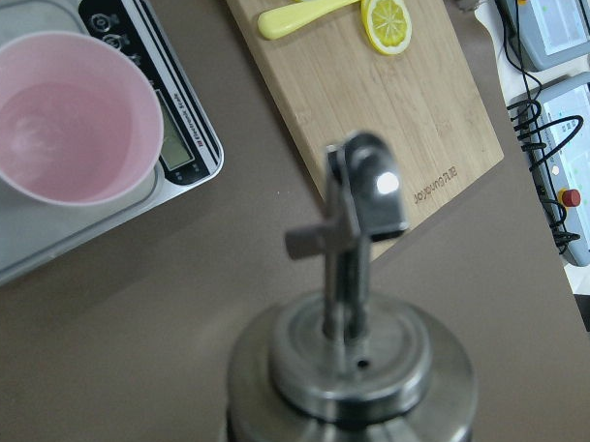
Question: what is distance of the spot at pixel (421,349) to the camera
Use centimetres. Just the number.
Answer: 14.2

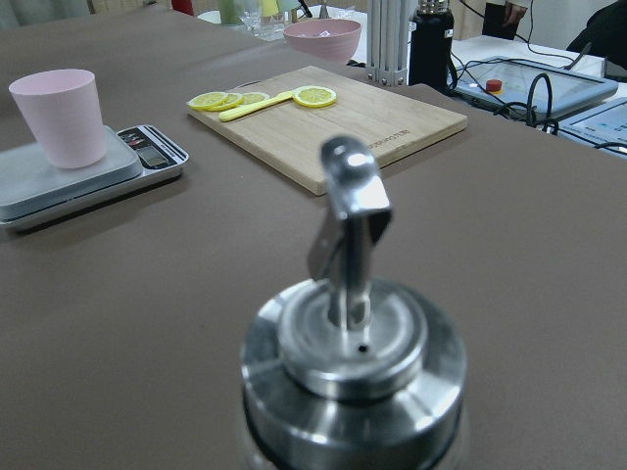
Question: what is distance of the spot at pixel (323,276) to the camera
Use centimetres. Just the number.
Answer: 16.1

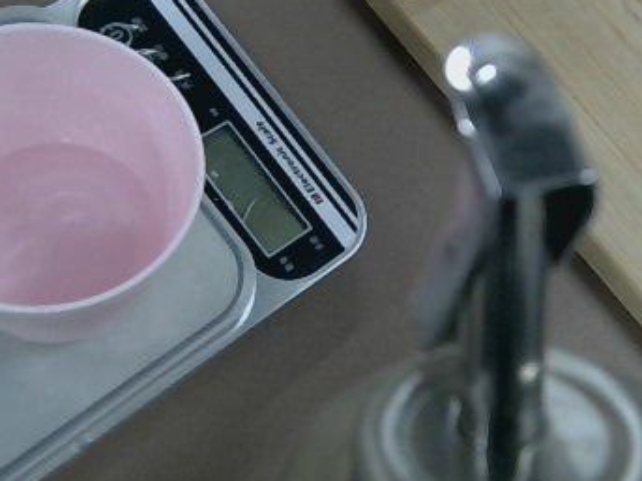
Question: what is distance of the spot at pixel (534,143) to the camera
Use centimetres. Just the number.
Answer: 11.4

